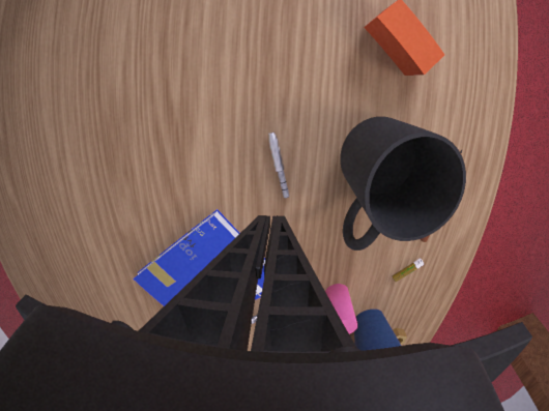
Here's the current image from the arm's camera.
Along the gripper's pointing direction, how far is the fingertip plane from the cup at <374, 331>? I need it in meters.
0.107
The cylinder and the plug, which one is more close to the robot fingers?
plug
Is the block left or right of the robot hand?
right
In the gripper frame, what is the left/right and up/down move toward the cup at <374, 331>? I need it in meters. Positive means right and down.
0.112, 0.233
